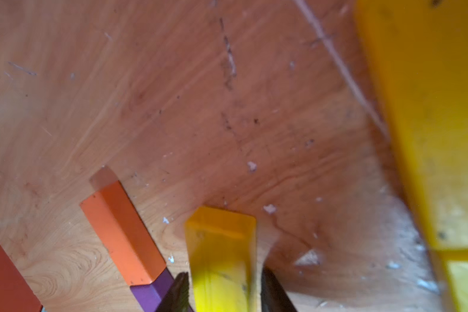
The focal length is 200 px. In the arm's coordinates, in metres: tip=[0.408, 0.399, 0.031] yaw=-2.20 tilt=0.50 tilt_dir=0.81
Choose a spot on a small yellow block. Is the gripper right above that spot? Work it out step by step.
Small yellow block: at (222, 266)
Where the gripper would land: (228, 283)
Offset right in the picture ≈ 0.001 m
Offset up in the picture ≈ 0.017 m
Picture right, in the arm's axes = (cos(yaw), sin(yaw)) = (cos(-2.20), sin(-2.20)) = (-0.589, -0.808)
Picture up, in the arm's axes = (-sin(yaw), cos(yaw)) = (0.808, -0.589)
Move = offset right × picture right + offset up × picture up = 0.001 × (-0.589, -0.808) + 0.017 × (0.808, -0.589) = (0.013, -0.011) m
Goal = tip + move = (0.408, 0.399) + (0.013, -0.011) = (0.421, 0.388) m
Length of the move = √(0.013² + (-0.011)²) = 0.017 m
Lined up (within 0.02 m)? 0.017 < 0.02, so yes
